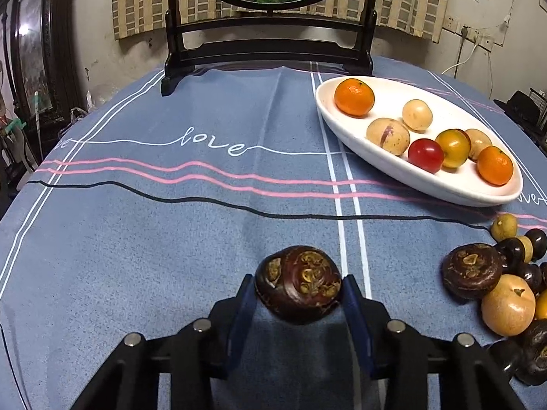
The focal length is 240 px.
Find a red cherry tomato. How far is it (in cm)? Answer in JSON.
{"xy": [425, 154], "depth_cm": 17.7}
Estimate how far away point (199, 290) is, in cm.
12.0
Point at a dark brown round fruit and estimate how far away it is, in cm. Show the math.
Location: (297, 281)
Edge pixels: (263, 303), (336, 266)
Size in pixels = sqrt((336 - 263)^2 + (303 - 266)^2) = 82 px
Real size: about 3.9 cm
Depth = focal length * real size / size in pixels = 240 * 3.9 / 82 = 11.4 cm
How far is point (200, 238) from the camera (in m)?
0.14
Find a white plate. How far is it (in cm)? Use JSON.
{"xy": [386, 90], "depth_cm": 29.8}
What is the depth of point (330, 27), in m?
0.32
